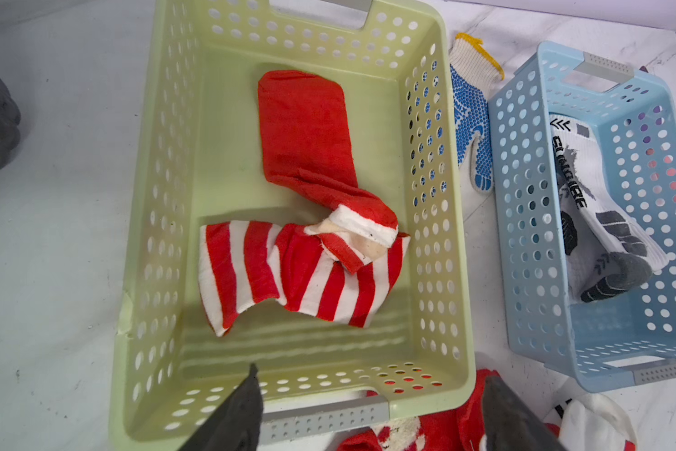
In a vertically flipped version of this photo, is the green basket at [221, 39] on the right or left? Left
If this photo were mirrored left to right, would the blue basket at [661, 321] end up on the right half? No
